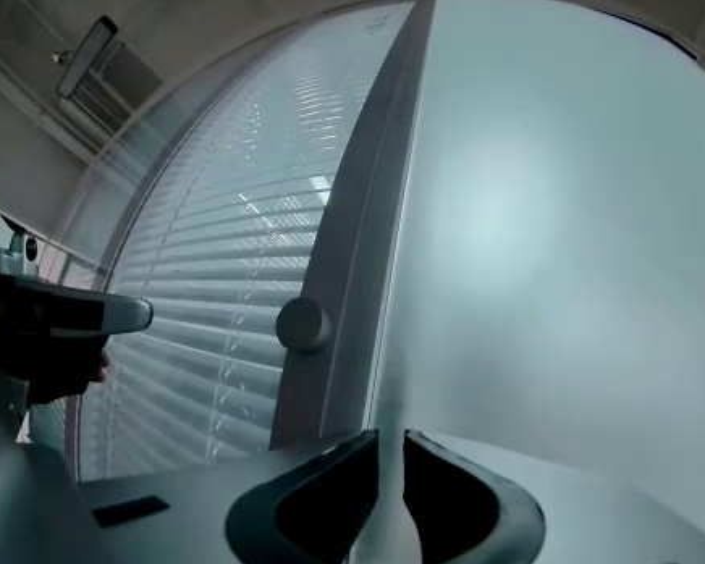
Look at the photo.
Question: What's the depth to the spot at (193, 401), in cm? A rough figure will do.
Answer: Its depth is about 20 centimetres.

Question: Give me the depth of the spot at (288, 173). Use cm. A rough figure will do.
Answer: 27 centimetres.

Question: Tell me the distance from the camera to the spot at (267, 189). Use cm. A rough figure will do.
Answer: 27 centimetres.

